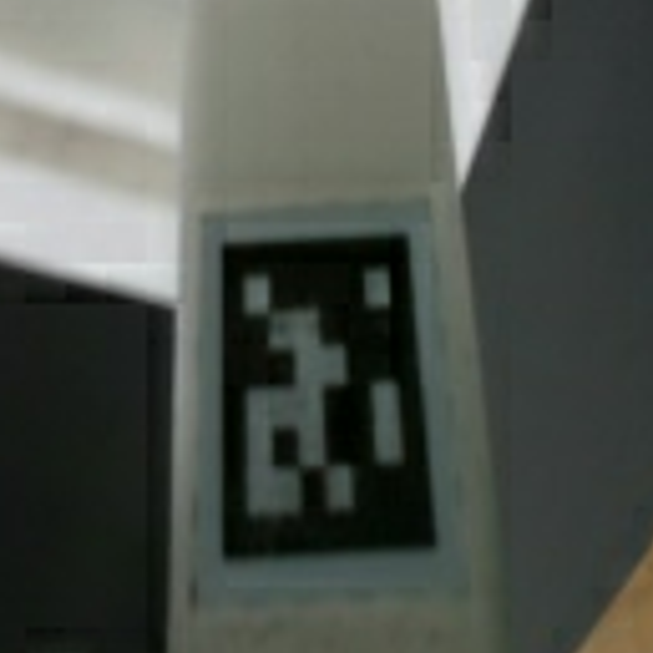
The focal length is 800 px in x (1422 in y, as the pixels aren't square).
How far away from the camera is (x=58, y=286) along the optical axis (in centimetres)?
24.7

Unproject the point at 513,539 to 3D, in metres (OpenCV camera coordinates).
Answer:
(0.076, 0.049, 0.334)

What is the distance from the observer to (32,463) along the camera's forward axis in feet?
0.941

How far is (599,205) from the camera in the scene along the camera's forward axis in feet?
0.824

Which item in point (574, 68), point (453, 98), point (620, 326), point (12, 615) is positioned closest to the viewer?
point (453, 98)

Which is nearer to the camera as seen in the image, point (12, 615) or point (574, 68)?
point (574, 68)

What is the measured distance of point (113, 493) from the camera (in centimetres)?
29.8

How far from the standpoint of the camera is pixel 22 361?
0.261 metres

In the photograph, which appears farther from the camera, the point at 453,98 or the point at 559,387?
the point at 559,387

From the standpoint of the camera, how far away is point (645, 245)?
261mm

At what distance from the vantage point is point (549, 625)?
369 millimetres

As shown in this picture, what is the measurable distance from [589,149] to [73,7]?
0.149 meters

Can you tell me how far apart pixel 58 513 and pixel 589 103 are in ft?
0.674

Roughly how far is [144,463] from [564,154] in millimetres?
157

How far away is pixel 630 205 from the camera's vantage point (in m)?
0.252

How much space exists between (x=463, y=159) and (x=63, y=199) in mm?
99

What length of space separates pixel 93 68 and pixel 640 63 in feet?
0.487

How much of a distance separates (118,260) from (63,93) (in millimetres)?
31

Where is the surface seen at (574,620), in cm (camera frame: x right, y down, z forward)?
(11.1, 7.4, 36.9)

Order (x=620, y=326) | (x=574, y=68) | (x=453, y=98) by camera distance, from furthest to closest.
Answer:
(x=620, y=326)
(x=574, y=68)
(x=453, y=98)

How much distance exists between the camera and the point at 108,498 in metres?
0.300

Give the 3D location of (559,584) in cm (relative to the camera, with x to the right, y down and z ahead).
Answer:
(10.0, 6.2, 35.3)
